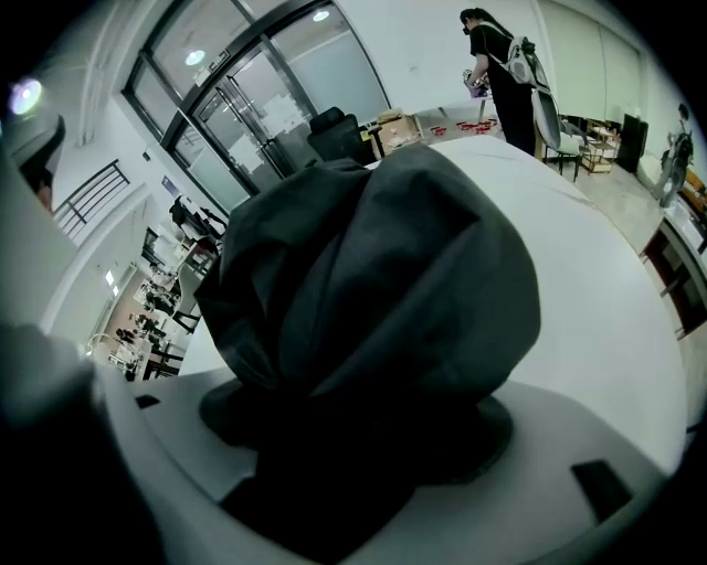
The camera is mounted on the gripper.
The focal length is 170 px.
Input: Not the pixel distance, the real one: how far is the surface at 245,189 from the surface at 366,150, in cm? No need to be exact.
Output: 231 cm
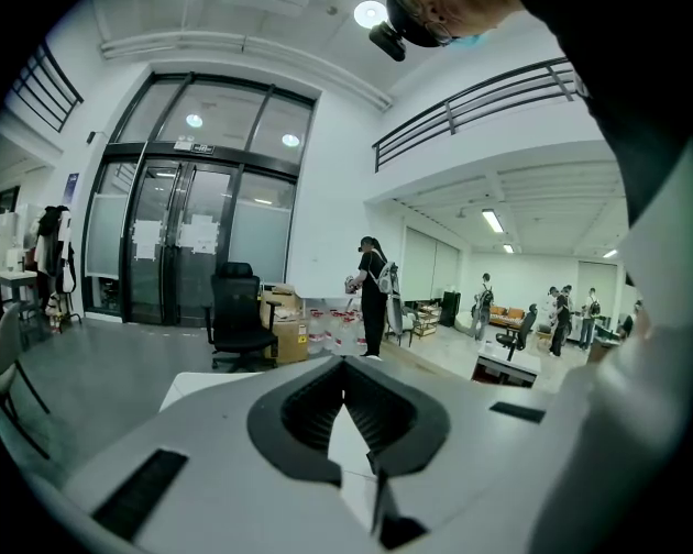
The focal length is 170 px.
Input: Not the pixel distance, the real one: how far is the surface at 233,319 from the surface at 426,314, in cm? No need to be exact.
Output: 388 cm
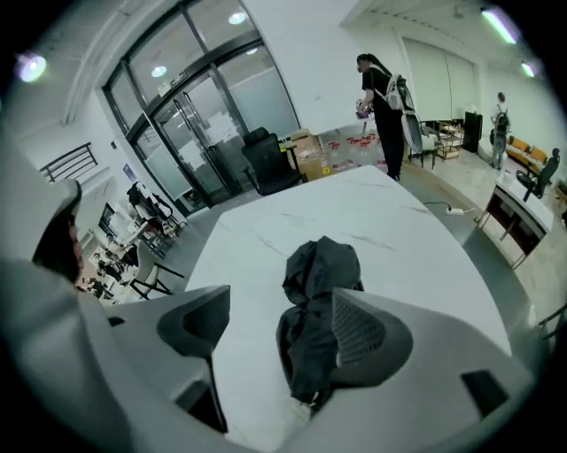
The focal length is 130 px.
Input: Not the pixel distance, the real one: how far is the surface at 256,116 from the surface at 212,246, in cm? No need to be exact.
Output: 251 cm
